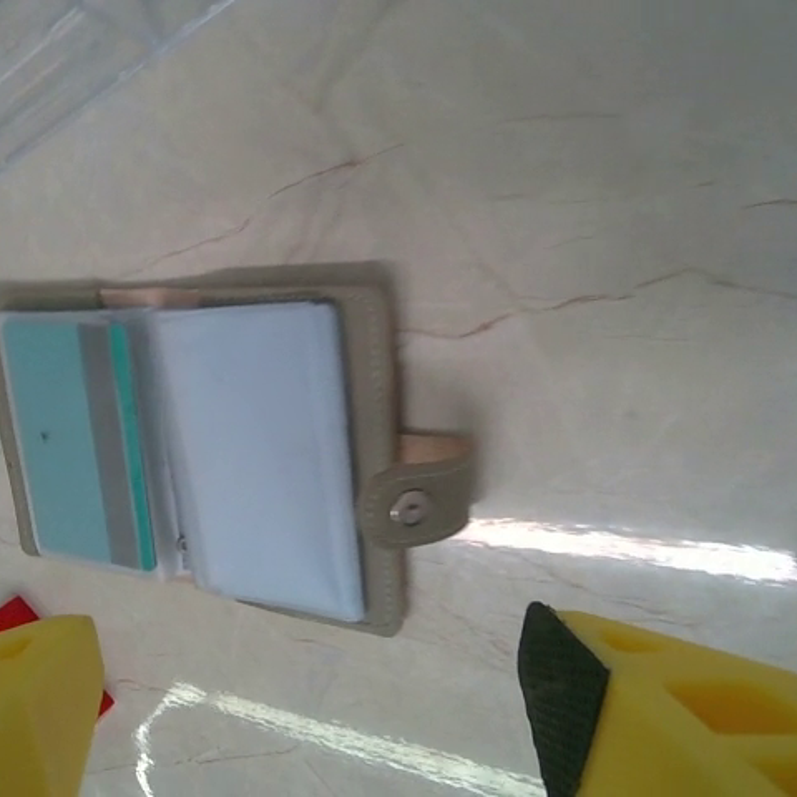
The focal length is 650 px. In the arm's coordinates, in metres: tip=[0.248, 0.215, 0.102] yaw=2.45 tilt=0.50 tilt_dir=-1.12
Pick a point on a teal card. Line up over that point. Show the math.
Teal card: at (53, 449)
Going straight down, the gripper lands at: (447, 476)
Offset right in the image ≈ -0.142 m
Offset up in the image ≈ -0.015 m (as if seen from straight overhead; perspective puts the point's pixel above the landing spot)
Image right, in the arm's axes = (cos(yaw), sin(yaw)) = (cos(2.45), sin(2.45)) = (-0.770, 0.638)
Image up, in the arm's axes = (-sin(yaw), cos(yaw)) = (-0.638, -0.770)
Move = offset right × image right + offset up × image up = -0.142 × (-0.770, 0.638) + (-0.015) × (-0.638, -0.770) = (0.119, -0.079) m
Goal = tip + move = (0.248, 0.215) + (0.119, -0.079) = (0.367, 0.136) m
Distance to move = √(0.119² + (-0.079)²) = 0.143 m
Lined up before moving (within 0.02 m)? 0.143 ≥ 0.02, so no
